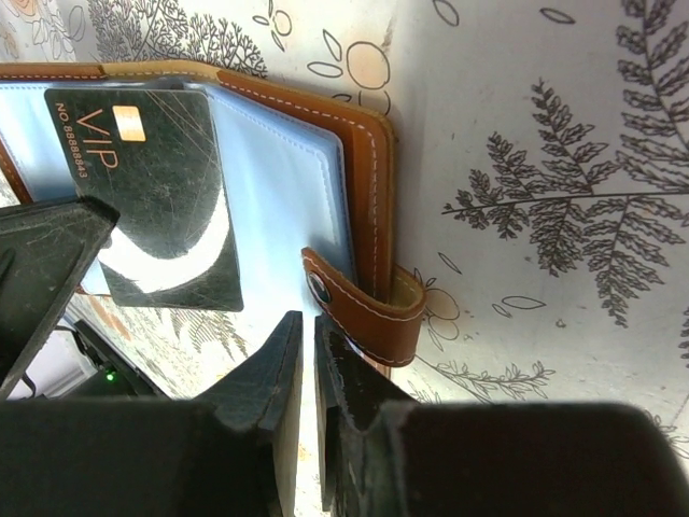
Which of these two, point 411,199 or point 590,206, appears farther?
point 411,199

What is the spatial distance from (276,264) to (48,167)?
87 mm

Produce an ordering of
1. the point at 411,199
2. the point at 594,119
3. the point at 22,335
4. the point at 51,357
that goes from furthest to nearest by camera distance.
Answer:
1. the point at 51,357
2. the point at 22,335
3. the point at 411,199
4. the point at 594,119

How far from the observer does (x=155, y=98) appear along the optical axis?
0.421 feet

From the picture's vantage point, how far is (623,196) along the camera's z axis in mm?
80

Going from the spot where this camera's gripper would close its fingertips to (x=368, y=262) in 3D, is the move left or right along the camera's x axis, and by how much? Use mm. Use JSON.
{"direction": "right", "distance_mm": 18}

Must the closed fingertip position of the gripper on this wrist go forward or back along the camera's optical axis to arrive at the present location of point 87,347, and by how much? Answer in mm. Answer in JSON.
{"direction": "forward", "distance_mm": 348}

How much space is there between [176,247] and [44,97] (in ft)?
0.20

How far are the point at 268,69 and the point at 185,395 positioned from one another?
308mm

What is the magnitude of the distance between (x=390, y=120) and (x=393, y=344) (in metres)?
0.05

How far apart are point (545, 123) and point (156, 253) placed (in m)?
0.14

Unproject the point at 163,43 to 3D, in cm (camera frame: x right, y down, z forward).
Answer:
(-5.5, -6.5, 13.8)

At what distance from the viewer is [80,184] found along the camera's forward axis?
155 mm

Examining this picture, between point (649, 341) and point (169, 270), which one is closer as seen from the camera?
point (649, 341)

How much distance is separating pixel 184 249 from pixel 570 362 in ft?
0.41

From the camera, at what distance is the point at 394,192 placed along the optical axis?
0.11 meters

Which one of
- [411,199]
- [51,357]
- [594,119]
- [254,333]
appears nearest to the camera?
[594,119]

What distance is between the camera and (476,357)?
0.12 metres

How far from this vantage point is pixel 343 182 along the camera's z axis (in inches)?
4.32

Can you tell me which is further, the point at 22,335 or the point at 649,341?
the point at 22,335

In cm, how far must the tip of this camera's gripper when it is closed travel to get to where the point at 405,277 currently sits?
4.1

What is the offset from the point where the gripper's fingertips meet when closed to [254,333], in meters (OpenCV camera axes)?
(-0.029, 0.014, 0.058)

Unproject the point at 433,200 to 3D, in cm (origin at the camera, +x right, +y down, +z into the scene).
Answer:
(1.9, -1.3, 10.5)

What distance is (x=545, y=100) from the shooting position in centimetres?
8.0

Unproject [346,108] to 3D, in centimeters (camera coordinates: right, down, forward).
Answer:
(0.0, -3.3, 10.2)

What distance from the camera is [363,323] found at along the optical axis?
0.12 metres

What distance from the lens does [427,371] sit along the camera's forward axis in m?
0.14
